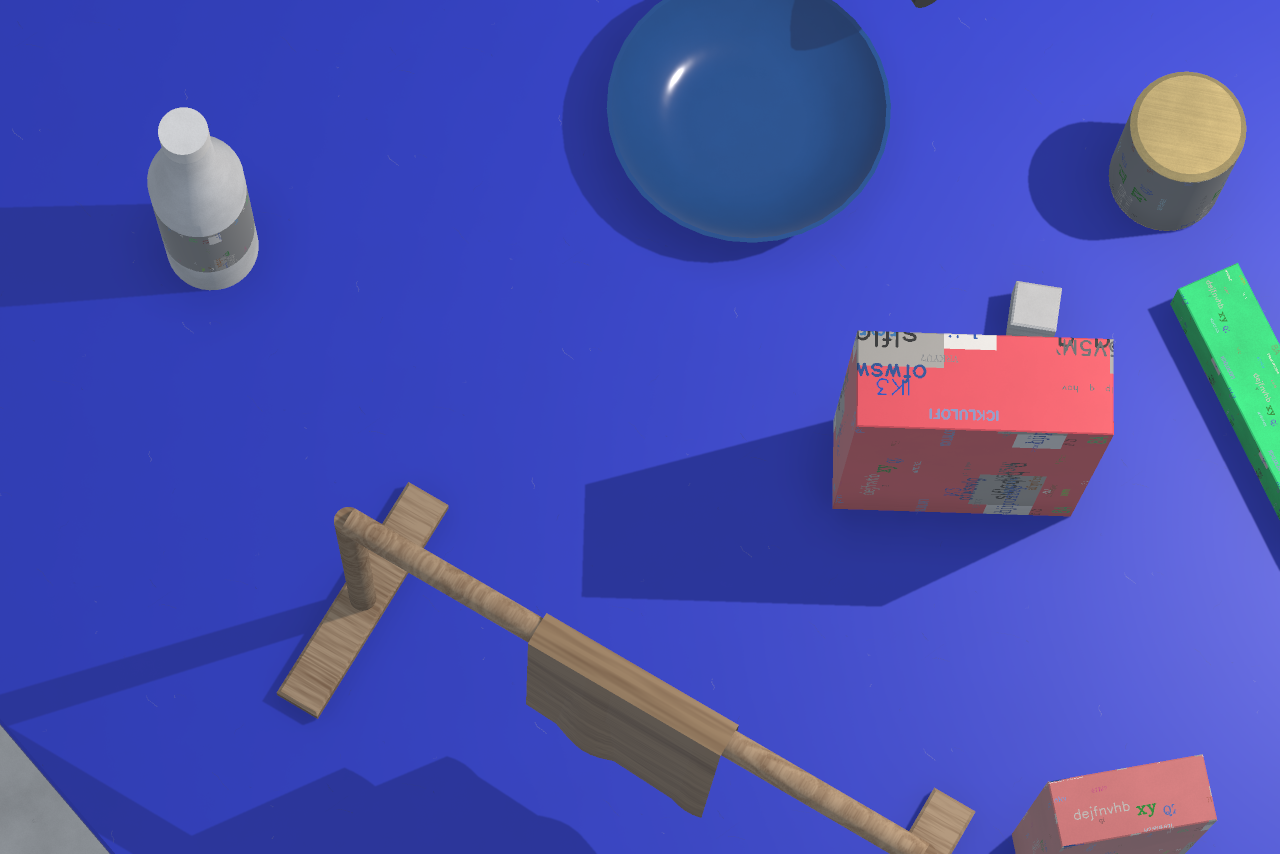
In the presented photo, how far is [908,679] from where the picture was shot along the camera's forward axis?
103.64 inches

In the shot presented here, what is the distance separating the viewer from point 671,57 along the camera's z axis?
2.724m

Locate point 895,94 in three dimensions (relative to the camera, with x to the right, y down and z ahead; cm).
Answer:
(16.9, -22.0, 273.3)

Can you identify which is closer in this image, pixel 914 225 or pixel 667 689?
pixel 667 689

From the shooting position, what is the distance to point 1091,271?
2.705 m

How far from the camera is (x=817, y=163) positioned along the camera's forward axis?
8.902 ft

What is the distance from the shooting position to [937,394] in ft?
8.088

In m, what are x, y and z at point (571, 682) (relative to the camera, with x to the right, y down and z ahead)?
(-0.040, 0.150, 2.425)

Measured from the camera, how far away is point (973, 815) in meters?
2.601

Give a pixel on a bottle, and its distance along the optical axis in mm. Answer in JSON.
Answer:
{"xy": [201, 203], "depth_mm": 2537}

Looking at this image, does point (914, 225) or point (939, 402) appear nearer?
point (939, 402)

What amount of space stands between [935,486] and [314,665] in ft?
1.338

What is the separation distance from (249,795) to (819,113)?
583 mm

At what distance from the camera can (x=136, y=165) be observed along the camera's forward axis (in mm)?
2708

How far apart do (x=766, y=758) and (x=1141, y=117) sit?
51.3cm

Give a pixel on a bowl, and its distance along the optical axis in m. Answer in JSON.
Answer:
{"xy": [748, 114], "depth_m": 2.723}

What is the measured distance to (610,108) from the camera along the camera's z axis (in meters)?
2.687

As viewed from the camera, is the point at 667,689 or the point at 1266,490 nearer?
the point at 667,689

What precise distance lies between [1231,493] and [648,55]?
18.72 inches
